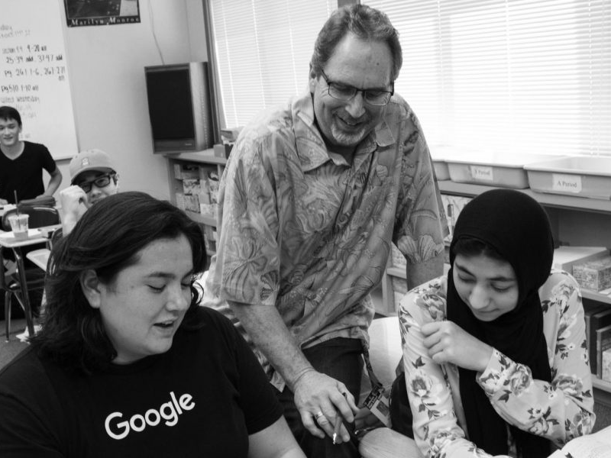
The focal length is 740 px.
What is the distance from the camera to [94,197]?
3662 millimetres

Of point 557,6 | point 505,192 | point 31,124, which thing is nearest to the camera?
point 505,192

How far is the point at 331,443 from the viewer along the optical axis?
167 cm

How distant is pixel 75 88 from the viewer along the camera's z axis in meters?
5.96

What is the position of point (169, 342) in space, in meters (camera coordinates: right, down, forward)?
(-0.25, 0.20, 1.34)

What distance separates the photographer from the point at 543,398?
1482 millimetres

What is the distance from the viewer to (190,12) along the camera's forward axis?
20.7 feet

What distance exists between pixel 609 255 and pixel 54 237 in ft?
9.05

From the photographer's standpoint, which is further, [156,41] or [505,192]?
[156,41]

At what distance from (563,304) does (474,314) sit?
0.19 metres

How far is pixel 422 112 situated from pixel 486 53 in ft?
1.91

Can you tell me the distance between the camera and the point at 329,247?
1951 mm

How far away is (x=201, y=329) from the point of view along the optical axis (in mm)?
1480

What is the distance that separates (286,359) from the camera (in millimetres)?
1760

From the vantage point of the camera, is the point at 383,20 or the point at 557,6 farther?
the point at 557,6

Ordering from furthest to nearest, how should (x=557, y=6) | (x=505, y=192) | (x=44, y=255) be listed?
1. (x=44, y=255)
2. (x=557, y=6)
3. (x=505, y=192)

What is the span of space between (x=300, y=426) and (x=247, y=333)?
0.86ft

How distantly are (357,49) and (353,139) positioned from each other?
228 millimetres

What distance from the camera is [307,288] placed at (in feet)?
6.37

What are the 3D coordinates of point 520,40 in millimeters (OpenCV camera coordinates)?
(989, -867, 3440)

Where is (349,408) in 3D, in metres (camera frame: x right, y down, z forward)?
(0.09, 0.38, 1.58)

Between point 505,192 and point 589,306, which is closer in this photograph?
point 505,192

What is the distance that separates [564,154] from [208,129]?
3417 millimetres
